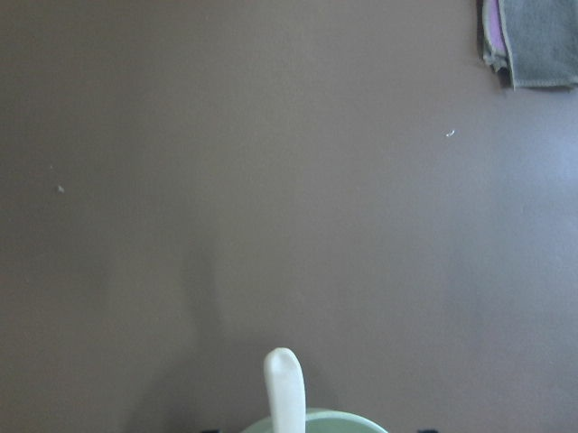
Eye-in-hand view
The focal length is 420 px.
**Question:** Relative to the camera, is pixel 536,64 nearer than pixel 456,279? Yes or no?
**Answer:** No.

**Question:** which is deeper pixel 128,220 or pixel 418,363
Use a full sentence.
**Answer:** Of the two, pixel 128,220 and pixel 418,363, the farther is pixel 418,363.

**Question:** Depth reading at pixel 463,292? Use cm. Use a full sentence.
**Answer:** Relative to the camera, pixel 463,292 sits at a depth of 33.5cm.

